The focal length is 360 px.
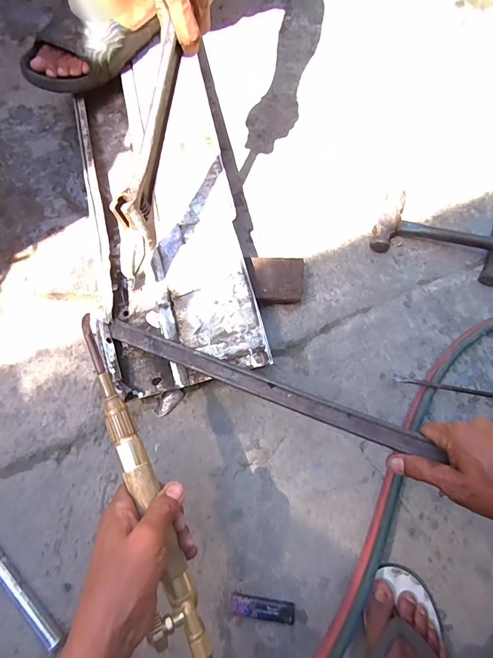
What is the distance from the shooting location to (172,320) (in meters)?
0.482

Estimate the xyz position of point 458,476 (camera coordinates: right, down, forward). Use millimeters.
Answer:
(190, 132, 326)

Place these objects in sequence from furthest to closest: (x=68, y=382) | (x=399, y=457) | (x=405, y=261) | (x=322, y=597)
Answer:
(x=405, y=261)
(x=68, y=382)
(x=322, y=597)
(x=399, y=457)

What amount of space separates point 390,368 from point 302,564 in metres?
0.293

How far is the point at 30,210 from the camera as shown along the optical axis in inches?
23.69

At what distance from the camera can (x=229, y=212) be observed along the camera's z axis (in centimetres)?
52.7

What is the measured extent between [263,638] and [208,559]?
0.114 meters

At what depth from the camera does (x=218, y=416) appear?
1.699 ft

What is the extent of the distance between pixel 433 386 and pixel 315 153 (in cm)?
44.0

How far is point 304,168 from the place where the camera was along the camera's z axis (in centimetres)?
64.4

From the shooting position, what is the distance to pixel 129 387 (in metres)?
0.468

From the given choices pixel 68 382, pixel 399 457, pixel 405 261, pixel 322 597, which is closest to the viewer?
pixel 399 457

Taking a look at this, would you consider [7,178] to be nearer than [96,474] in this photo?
No

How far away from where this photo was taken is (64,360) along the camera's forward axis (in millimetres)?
536

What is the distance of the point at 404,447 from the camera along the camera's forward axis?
1.215 feet

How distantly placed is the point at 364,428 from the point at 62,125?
2.277ft

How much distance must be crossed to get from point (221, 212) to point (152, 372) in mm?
247

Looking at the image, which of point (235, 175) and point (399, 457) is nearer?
point (399, 457)

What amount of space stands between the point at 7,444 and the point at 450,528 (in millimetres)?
614

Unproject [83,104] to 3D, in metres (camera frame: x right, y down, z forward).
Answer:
(-0.257, -0.352, 0.571)

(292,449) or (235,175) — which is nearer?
(292,449)

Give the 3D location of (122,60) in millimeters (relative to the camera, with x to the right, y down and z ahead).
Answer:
(-197, -425, 577)

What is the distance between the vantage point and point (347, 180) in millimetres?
626
